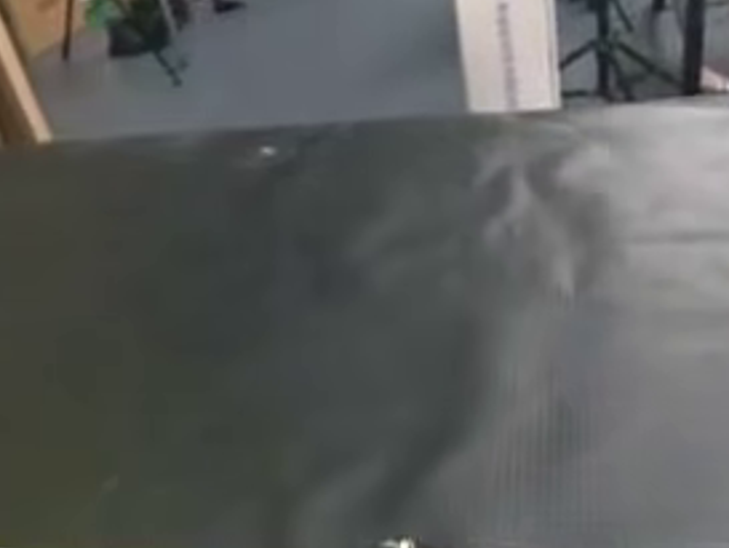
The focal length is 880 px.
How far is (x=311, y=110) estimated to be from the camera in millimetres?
2789

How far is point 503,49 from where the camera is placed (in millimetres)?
1071

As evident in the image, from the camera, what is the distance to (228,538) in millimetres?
241

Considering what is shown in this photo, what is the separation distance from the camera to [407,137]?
452 millimetres

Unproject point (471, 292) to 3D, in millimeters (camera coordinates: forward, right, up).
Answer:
(323, 39, -7)

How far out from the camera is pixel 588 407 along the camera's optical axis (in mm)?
261

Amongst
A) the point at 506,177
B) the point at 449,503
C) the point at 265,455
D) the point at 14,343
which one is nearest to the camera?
the point at 449,503

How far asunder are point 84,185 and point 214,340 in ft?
0.606

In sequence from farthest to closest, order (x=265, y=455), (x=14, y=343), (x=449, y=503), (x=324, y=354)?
(x=14, y=343)
(x=324, y=354)
(x=265, y=455)
(x=449, y=503)

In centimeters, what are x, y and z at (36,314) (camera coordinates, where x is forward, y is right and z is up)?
(36.6, -13.7, -1.7)

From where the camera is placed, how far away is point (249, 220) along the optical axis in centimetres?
40.5

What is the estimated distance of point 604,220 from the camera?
351mm

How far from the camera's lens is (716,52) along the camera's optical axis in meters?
2.618

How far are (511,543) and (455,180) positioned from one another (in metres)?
0.211

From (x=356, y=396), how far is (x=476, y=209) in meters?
0.123

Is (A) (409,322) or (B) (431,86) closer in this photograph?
(A) (409,322)

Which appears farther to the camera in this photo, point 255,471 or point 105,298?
point 105,298

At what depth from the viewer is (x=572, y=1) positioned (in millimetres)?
3348

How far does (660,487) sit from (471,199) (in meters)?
0.181

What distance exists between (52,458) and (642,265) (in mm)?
216

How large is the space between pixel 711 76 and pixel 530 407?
2360 millimetres

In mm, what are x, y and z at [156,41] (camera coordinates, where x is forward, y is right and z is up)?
(3561, -824, 909)

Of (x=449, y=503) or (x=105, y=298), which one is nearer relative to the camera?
(x=449, y=503)
